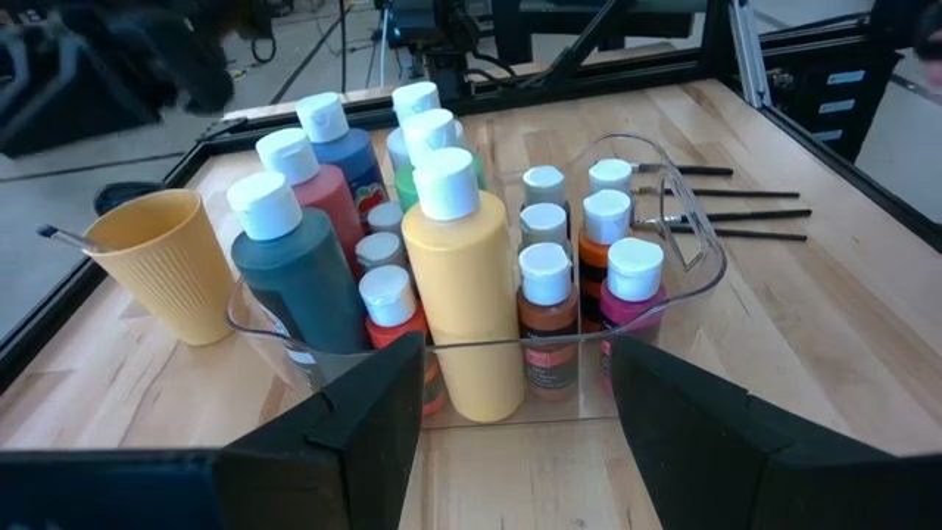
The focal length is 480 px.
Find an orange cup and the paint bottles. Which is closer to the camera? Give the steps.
Orange cup: pixel (159, 264), depth ≈ 32.6 cm
Paint bottles: pixel (459, 280), depth ≈ 21.4 cm
Compare the depths: 21.4 < 32.6
Closer: paint bottles
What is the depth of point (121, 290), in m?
0.461
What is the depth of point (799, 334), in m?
0.309
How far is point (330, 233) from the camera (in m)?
0.232
